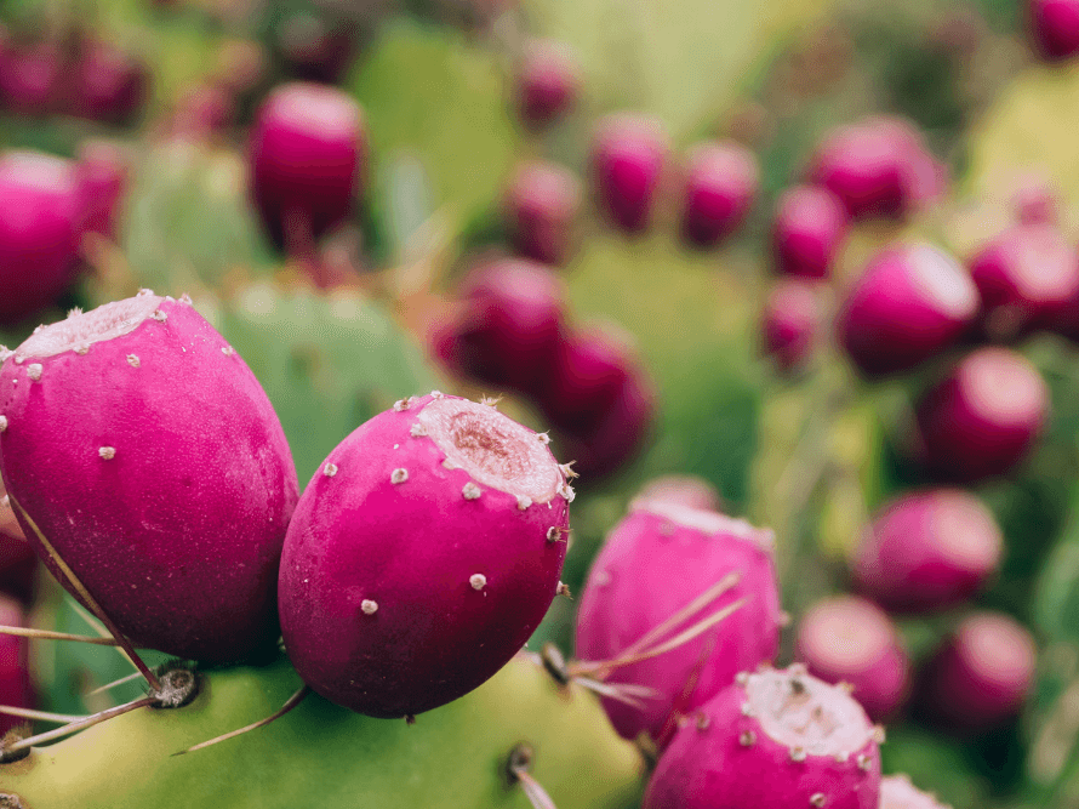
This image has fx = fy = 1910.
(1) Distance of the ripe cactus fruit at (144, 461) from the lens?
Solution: About 303 millimetres.
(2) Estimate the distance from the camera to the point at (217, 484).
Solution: About 310 millimetres.
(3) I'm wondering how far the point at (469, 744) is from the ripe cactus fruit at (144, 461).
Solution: About 82 millimetres.
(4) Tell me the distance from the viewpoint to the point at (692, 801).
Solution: About 342 millimetres.
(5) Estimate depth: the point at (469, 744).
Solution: About 345 millimetres.
